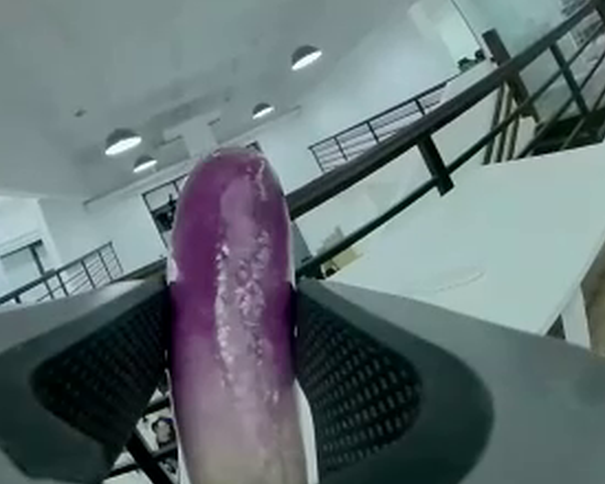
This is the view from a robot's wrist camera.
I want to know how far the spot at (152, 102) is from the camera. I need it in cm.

Roughly 543.6 cm

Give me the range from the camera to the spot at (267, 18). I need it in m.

Roughly 4.704 m

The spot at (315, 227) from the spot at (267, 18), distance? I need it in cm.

Roughly 484.3 cm

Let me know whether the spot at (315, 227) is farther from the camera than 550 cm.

Yes

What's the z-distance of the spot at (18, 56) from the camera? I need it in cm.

Roughly 252.6 cm

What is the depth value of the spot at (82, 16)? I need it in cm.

Roughly 255.8 cm

